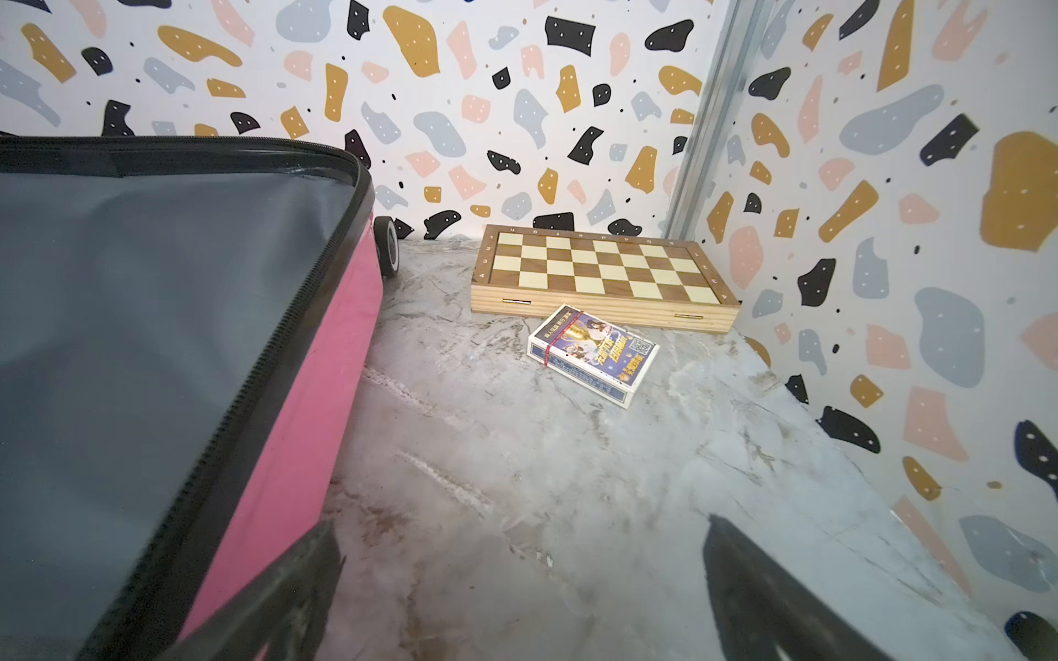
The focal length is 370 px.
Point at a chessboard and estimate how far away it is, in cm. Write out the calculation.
Location: (633, 281)
Edge pixels: (475, 267), (729, 288)
Span in pixels = √((729 - 475)² + (288 - 267)²) = 255 px
True span ≈ 23.7 cm
Distance = focal length × true span / span in pixels = 370 × 23.7 / 255 = 34.4 cm
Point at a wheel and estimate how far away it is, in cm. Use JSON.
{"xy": [394, 258], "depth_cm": 35.7}
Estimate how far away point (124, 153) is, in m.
0.264
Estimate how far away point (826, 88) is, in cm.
31.8
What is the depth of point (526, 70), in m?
0.396
